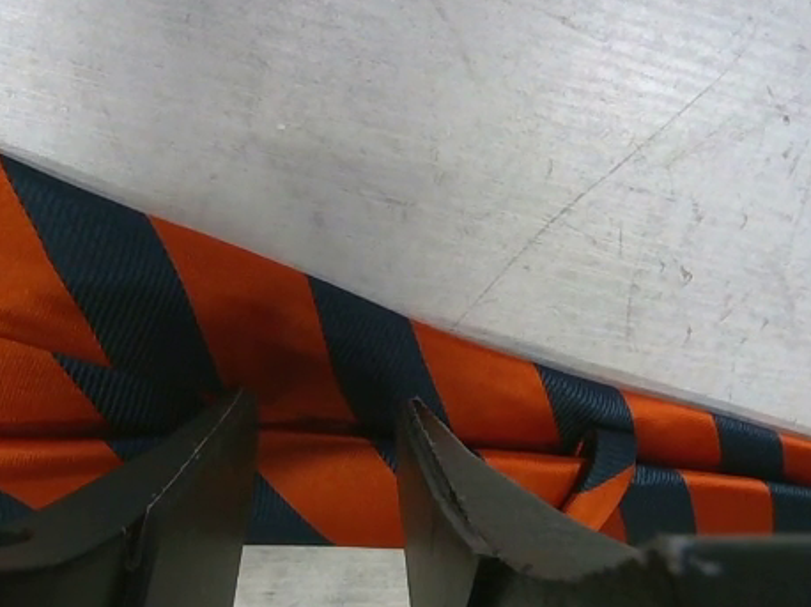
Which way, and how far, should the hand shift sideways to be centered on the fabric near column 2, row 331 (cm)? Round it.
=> Left by 6 cm
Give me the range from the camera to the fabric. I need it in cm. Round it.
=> 13 cm
